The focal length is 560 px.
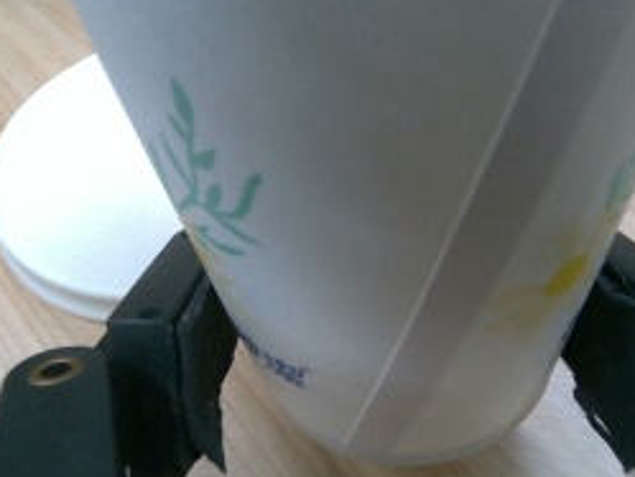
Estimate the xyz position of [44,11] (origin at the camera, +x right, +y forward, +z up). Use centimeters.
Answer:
(-10.4, 21.2, 8.7)

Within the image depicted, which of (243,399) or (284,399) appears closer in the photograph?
(284,399)

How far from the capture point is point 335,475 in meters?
0.11

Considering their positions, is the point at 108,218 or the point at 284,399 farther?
the point at 108,218

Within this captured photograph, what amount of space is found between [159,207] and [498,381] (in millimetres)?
100

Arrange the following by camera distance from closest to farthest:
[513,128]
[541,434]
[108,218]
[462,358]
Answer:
[513,128]
[462,358]
[541,434]
[108,218]

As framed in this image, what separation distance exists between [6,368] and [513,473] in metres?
0.11

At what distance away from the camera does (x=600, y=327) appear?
0.08 m

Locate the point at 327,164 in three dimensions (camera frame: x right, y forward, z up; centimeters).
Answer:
(0.1, 4.4, 0.6)

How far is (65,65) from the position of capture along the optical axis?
0.635 feet

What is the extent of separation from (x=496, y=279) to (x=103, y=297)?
0.341 ft

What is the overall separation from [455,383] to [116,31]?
0.05m

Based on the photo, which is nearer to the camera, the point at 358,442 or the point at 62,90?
the point at 358,442

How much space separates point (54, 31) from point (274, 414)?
0.17 metres

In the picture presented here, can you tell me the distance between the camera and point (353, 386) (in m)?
0.07

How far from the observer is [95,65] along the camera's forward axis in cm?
17.4

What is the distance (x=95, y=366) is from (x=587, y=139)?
0.06 meters

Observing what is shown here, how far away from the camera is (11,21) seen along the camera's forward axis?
0.21 m

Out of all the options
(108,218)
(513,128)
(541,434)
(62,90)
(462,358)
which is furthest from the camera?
(62,90)

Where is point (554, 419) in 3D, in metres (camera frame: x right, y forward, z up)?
(0.050, 0.116, -0.038)

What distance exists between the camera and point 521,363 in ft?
0.22

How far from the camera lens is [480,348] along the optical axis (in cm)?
6.2

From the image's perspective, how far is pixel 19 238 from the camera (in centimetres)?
14.1
